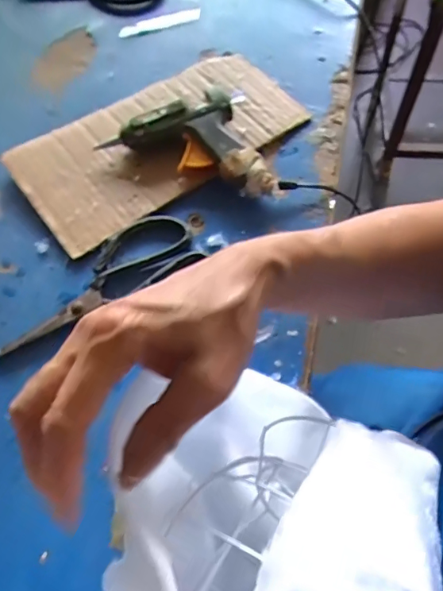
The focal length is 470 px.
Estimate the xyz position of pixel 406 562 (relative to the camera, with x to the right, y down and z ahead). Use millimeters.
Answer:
(76, 110, 196)

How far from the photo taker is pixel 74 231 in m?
0.42

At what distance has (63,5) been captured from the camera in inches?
23.71

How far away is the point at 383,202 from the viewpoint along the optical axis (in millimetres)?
1287

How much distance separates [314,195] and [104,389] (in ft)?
1.02

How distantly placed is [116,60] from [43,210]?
21.7 centimetres

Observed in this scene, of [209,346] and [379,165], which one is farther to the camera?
[379,165]

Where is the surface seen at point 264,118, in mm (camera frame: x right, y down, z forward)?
(44, -179, 481)

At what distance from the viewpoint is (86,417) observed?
0.18m

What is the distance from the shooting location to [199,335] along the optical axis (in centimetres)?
19.5

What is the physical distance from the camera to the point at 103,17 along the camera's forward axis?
57.9 cm

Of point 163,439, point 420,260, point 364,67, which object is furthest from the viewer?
point 364,67

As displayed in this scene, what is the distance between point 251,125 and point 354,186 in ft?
2.77

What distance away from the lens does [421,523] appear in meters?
0.21

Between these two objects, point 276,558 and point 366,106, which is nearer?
point 276,558

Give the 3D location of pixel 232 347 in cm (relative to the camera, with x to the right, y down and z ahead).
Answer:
(0.5, 2.2, 20.0)

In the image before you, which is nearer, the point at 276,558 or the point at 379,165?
the point at 276,558

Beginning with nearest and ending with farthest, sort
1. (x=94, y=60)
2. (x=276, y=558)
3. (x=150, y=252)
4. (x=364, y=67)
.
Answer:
(x=276, y=558), (x=150, y=252), (x=94, y=60), (x=364, y=67)

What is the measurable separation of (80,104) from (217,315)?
0.41 meters

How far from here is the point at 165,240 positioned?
415 millimetres

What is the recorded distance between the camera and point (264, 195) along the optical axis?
0.43 metres

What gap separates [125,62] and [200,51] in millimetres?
85

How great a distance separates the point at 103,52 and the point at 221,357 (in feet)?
1.57
